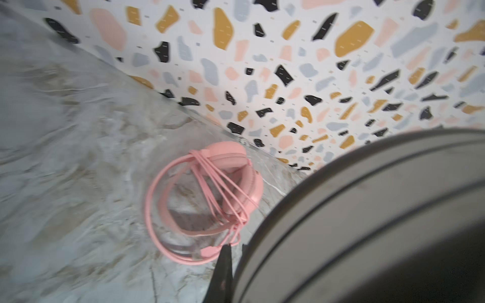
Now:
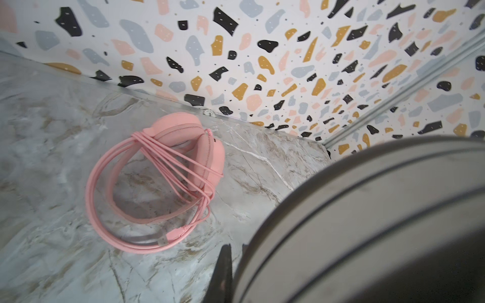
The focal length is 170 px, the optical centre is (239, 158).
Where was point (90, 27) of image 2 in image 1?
[177, 58]
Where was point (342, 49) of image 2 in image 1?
[376, 116]
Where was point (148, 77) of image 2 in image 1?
[204, 102]
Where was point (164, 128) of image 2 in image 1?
[219, 153]
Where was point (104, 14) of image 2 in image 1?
[192, 52]
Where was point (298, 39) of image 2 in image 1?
[340, 101]
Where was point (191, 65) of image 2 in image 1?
[243, 101]
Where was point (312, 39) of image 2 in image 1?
[352, 103]
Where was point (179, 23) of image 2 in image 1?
[247, 69]
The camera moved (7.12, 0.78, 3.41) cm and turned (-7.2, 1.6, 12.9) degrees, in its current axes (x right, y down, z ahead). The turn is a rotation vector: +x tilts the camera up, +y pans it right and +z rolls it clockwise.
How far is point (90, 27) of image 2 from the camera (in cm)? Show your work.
Same point in image 1: (177, 58)
Lens distortion: small, but non-square pixels can throw off triangulation
Estimated depth ≈ 29.4 cm
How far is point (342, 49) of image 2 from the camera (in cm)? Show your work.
Same point in image 1: (376, 116)
Lens distortion: small, but non-square pixels can throw off triangulation
Estimated depth ≈ 43.8 cm
